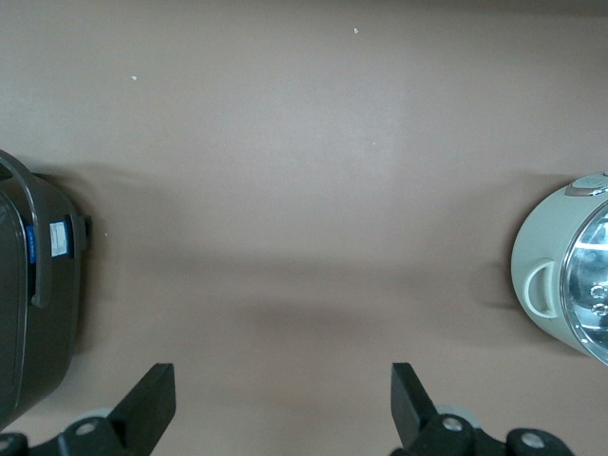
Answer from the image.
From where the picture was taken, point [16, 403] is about 452 millimetres away.
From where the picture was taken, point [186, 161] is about 564 millimetres away.
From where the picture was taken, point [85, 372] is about 606 millimetres away.
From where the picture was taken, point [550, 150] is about 543 millimetres away.
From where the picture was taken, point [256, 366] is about 595 millimetres away.
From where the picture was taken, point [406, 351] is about 583 millimetres away.
